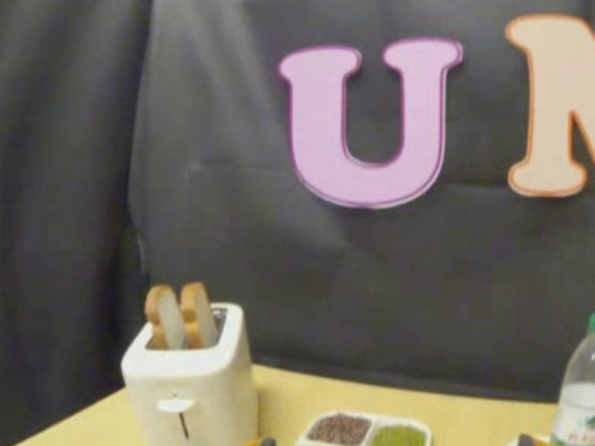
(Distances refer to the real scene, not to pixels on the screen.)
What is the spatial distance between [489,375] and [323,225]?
0.40 meters

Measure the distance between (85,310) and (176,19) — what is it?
2.403 ft

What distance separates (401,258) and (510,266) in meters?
0.18

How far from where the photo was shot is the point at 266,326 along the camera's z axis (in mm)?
892

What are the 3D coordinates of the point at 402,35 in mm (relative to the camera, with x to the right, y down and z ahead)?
(156, -356, 720)

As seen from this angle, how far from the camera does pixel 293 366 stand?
0.88 meters

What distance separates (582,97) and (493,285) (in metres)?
0.36

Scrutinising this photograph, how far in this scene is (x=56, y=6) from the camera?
32.51 inches

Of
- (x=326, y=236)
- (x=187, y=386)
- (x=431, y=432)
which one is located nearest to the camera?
(x=187, y=386)

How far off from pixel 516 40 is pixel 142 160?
77.8 cm

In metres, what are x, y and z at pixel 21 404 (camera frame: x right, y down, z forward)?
(-0.634, 0.419, 0.848)

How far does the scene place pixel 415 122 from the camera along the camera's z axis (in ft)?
2.37

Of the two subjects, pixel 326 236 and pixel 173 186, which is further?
pixel 173 186

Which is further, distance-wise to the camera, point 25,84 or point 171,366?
point 25,84

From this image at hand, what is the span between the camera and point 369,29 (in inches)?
29.39

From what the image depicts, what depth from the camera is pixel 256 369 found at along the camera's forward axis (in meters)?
0.77

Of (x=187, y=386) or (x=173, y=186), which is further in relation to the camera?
(x=173, y=186)

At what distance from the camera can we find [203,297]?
1.859 ft

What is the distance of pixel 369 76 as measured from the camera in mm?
754

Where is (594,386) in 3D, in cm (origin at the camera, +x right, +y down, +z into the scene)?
(29.0, 18.9, 38.5)

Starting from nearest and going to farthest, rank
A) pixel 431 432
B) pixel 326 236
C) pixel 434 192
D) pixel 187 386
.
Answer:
pixel 187 386
pixel 431 432
pixel 434 192
pixel 326 236

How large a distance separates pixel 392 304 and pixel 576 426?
406mm

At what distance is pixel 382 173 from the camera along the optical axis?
2.479ft
